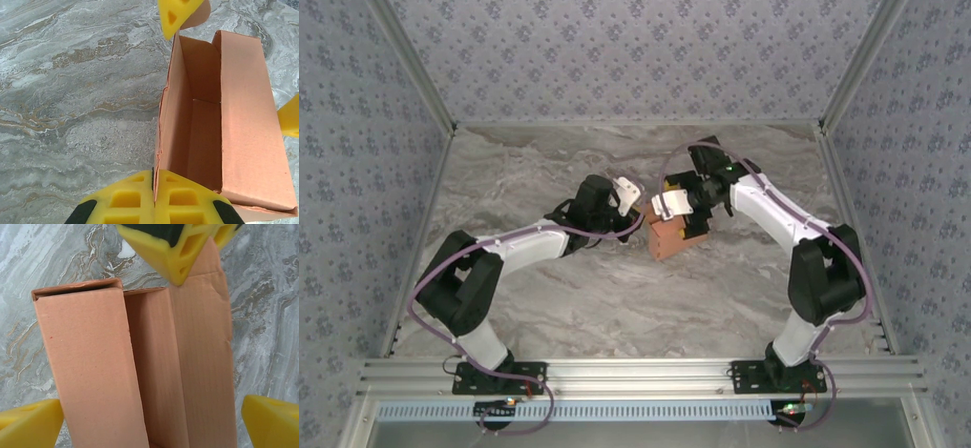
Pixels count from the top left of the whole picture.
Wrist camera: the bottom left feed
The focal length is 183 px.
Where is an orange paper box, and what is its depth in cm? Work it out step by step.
Location: (93, 364)
Opposite edges: (57, 388), (229, 341)
Apparent span = sqrt((229 - 57)^2 + (388 - 341)^2) = 178 px
Physical span: about 8.6 cm
Distance = focal length * physical span / apparent span = 183 * 8.6 / 178 = 8.8 cm
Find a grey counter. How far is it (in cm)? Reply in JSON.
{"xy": [42, 256], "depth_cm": 17.1}
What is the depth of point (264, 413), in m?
0.077
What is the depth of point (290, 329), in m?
0.323
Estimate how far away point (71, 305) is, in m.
0.081
